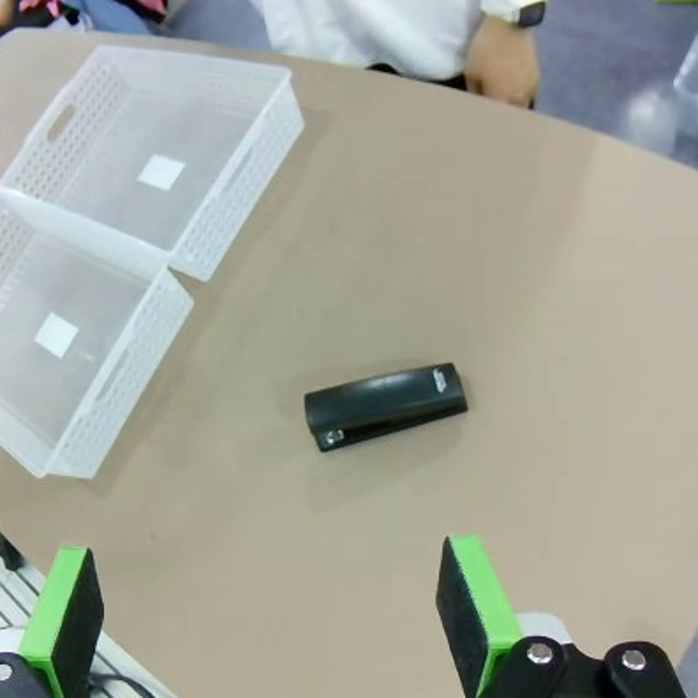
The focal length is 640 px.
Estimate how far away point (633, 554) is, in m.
0.383
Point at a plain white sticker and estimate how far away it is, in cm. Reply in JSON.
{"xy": [163, 170], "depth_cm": 66.7}
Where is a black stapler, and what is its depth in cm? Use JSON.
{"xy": [348, 415], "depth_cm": 45.6}
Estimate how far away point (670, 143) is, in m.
1.350
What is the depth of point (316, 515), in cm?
48.5
